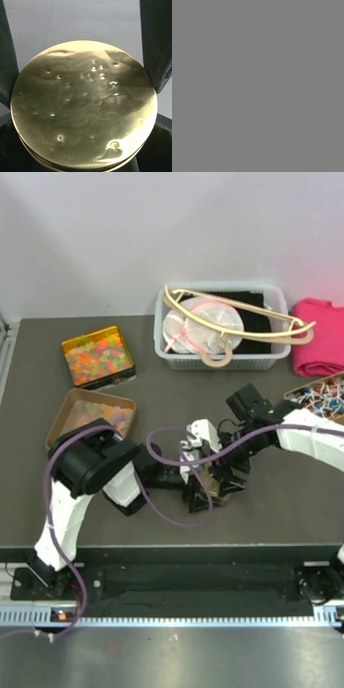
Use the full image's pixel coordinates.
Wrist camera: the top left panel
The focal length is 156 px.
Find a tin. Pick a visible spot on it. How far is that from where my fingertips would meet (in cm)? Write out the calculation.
Where the fingertips would meet: pixel (83, 102), depth ≈ 14.9 cm
Tin: pixel (84, 107), depth ≈ 8.1 cm
Ahead = object depth − fingertip depth = 8.1 − 14.9 = -6.8 cm
Right of the fingertips ≈ 0.0 cm
Down from the fingertips ≈ -0.7 cm
Total distance = √(ahead² + right² + down²) = √((-6.8)² + 0.0² + (-0.7)²) = 6.8 cm
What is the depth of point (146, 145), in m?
0.101
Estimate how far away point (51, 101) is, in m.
0.083
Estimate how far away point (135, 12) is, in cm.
26.4
